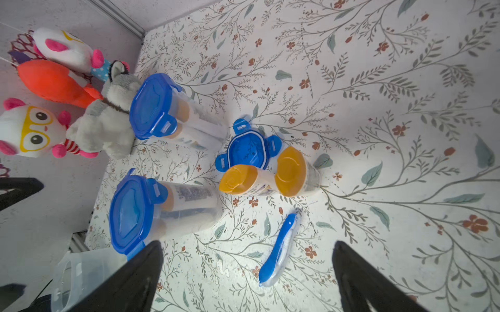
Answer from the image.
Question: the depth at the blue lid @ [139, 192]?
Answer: 0.207 m or so.

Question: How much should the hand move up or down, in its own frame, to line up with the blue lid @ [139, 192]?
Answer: Shift 0.044 m down.

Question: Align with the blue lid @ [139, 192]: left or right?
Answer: From what I can see, left.

